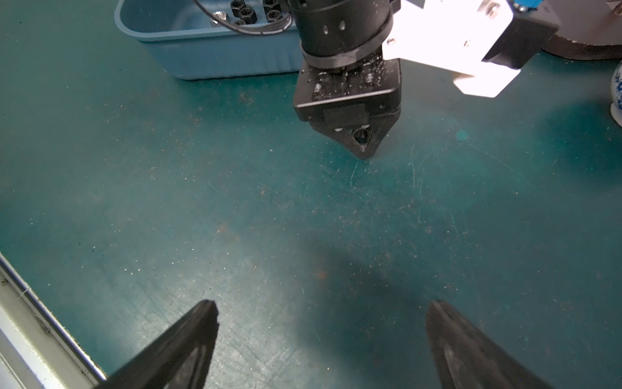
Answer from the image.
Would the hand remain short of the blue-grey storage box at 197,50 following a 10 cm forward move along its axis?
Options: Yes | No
Yes
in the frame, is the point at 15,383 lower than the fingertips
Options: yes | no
yes
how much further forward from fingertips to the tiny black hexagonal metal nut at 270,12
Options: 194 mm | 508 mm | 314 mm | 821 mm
314 mm
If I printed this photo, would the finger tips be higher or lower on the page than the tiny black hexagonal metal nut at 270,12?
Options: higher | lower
lower
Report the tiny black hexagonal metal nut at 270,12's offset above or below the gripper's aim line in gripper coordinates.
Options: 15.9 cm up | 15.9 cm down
15.9 cm up
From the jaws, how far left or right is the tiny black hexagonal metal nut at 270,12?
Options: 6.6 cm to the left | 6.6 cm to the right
6.6 cm to the left
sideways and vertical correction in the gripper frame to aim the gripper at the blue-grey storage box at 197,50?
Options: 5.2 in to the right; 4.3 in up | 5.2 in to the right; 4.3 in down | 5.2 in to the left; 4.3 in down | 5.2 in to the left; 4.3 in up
5.2 in to the left; 4.3 in up
